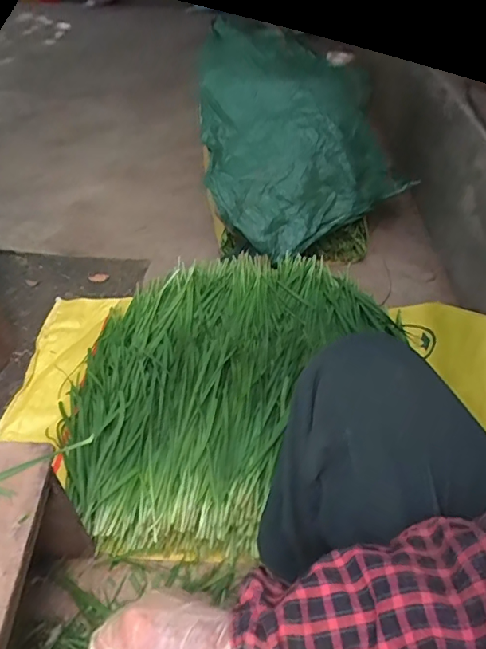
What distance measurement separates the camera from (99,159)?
61.65 inches

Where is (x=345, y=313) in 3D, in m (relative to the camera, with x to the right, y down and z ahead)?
(0.201, -0.021, 0.997)

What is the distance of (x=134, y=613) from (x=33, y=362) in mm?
807

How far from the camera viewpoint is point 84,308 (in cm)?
117.5

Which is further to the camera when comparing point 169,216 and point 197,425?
point 169,216

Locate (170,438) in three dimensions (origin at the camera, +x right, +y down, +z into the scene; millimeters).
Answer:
(-115, 182, 809)

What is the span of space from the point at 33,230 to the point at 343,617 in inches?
48.99

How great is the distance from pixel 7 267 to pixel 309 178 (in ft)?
2.522

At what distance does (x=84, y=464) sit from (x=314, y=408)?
0.516m

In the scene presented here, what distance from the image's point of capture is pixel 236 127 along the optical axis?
43.88 inches

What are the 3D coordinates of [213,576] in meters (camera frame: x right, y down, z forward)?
(-0.043, 0.373, 0.751)

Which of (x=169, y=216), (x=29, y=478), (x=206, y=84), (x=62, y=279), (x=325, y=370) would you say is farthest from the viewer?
(x=169, y=216)

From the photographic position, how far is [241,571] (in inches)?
30.17

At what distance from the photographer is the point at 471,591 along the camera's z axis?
0.309 m

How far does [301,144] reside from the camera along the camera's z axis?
108.5 centimetres

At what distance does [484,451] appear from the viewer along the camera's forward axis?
435 millimetres

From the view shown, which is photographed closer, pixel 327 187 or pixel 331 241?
pixel 327 187

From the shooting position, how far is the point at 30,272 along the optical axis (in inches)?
49.53

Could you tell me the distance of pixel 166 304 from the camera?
40.09 inches

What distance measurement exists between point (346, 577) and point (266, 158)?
899mm

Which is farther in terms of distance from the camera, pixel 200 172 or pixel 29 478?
pixel 200 172

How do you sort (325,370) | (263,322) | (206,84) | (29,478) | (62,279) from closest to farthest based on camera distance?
(325,370), (29,478), (263,322), (206,84), (62,279)

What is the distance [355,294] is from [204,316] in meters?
0.308
